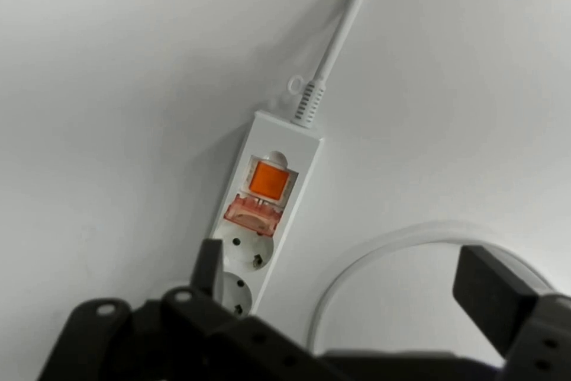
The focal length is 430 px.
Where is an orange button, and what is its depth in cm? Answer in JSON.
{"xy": [270, 176], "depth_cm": 29.1}
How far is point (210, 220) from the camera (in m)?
0.334
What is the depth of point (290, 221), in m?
0.298
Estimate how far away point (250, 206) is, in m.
0.293
